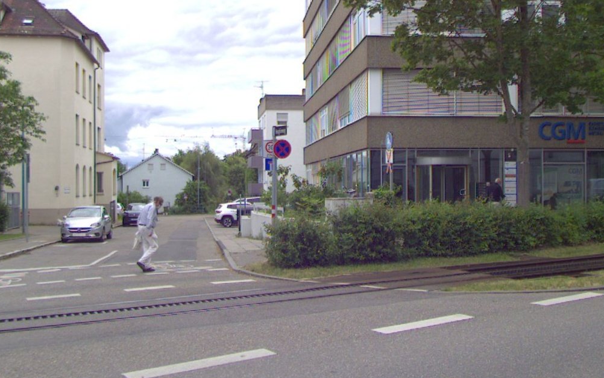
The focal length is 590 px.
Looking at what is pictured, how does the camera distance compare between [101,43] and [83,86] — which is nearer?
[83,86]

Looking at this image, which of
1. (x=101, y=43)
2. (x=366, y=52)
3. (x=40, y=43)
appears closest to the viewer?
(x=366, y=52)

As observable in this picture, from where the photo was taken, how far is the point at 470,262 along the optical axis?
12965 mm

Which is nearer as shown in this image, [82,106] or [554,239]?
[554,239]

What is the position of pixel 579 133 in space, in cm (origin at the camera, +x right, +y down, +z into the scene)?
(1207, -234, 2675)

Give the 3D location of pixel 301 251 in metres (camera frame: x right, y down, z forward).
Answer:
(-0.02, 1.21, 12.09)

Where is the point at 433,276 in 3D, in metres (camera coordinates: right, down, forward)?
(2.28, 1.45, 10.57)

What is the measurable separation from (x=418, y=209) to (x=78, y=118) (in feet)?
110

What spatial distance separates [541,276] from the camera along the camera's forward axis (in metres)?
10.3

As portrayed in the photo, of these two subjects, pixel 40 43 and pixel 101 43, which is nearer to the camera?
pixel 40 43

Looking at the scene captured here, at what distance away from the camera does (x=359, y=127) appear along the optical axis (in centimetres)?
2650

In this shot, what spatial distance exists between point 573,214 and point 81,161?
34858 mm

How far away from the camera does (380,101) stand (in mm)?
25850

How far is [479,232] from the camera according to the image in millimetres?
14607

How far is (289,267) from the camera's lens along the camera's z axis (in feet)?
37.5

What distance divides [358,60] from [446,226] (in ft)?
47.1

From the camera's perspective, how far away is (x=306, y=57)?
146ft

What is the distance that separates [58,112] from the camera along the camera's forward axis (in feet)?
125

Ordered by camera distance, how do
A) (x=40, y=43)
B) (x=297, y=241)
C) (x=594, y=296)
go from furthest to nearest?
(x=40, y=43), (x=297, y=241), (x=594, y=296)

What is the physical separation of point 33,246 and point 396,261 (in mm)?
13204

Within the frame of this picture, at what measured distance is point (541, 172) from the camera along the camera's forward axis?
89.5 ft

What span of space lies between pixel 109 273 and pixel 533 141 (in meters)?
21.1

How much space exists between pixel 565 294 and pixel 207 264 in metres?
7.06
